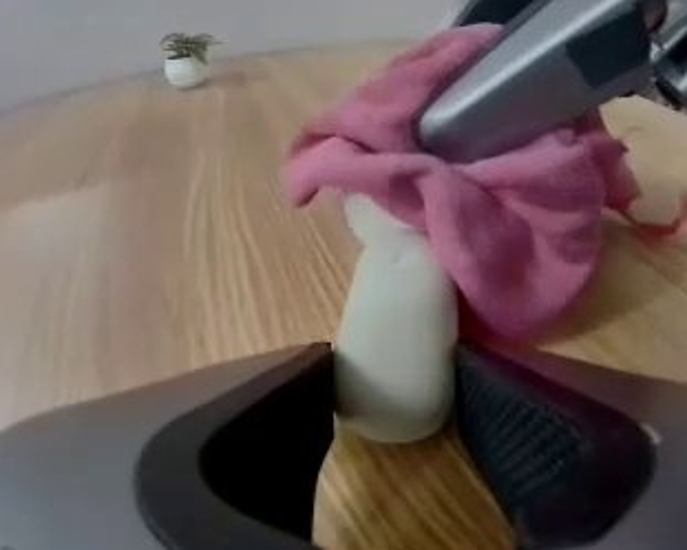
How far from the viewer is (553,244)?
4.15 inches

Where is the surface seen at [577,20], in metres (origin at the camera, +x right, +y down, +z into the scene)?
(0.059, -0.062, 0.055)

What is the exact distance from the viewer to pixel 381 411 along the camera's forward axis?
10.2 centimetres

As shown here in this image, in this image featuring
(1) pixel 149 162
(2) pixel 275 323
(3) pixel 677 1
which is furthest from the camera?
(1) pixel 149 162

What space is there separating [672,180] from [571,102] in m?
0.245

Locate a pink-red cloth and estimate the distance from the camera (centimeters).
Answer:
(500, 195), 10.0 centimeters

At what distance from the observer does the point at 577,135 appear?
0.275ft

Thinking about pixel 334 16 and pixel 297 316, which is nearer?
pixel 297 316

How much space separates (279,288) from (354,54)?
0.534m

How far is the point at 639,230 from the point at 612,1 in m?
0.169

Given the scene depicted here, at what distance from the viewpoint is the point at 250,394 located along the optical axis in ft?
0.254

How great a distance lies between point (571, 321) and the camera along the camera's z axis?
0.427 feet

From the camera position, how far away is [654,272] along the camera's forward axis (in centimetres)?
13.8

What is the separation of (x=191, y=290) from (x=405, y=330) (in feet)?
0.351

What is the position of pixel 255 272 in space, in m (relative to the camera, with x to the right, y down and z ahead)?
(-0.043, 0.000, 0.165)

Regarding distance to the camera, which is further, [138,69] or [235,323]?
[138,69]

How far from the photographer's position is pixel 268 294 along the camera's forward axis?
0.156m

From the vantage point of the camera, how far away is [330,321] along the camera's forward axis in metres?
0.144
